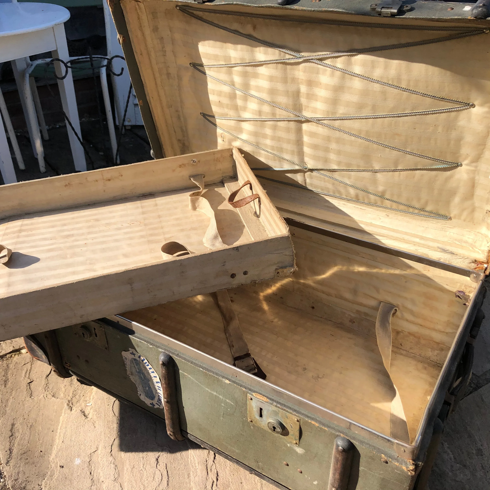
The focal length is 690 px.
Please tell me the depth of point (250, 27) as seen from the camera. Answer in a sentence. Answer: Point (250, 27) lies at roughly 1.31 m from the camera.
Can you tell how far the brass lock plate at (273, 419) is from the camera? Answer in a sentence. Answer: From the lens, the brass lock plate at (273, 419) is about 1.10 m away.
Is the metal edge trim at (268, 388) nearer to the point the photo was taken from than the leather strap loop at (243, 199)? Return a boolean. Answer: true
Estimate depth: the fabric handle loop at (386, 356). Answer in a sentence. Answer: The camera is separated from the fabric handle loop at (386, 356) by 1.38 m.
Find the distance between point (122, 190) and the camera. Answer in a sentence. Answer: Point (122, 190) lies at roughly 1.48 m from the camera.
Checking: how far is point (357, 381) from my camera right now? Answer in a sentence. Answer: The distance between the camera and point (357, 381) comes out to 1.36 m.
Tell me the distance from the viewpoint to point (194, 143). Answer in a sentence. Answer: The scene depth at point (194, 143) is 1.60 m.
